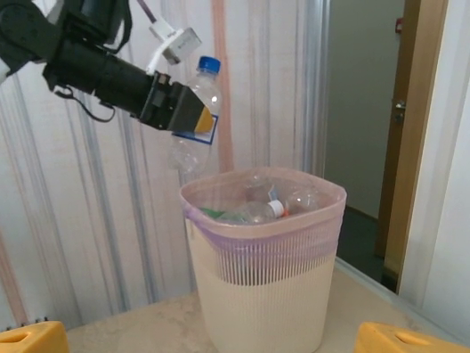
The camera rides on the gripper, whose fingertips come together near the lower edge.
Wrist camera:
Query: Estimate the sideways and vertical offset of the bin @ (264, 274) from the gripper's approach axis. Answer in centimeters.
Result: Move 7.7 cm right and 23.7 cm down.
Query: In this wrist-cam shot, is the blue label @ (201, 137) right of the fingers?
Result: nope
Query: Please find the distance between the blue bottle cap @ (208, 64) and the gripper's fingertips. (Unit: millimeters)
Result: About 442 mm straight-line.
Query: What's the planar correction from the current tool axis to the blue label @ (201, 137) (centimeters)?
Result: Shift 1.4 cm left and 5.3 cm down.
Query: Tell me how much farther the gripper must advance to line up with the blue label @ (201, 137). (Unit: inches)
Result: Looks like 16.0 in.
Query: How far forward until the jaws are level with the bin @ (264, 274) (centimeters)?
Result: Something like 34.6 cm.
